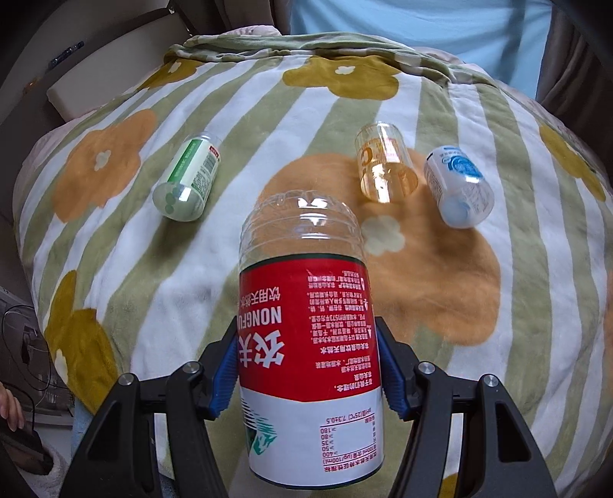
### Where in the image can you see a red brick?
I don't see the red brick anywhere in the frame.

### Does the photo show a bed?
Yep

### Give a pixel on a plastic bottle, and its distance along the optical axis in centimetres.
(307, 336), 7.0 centimetres

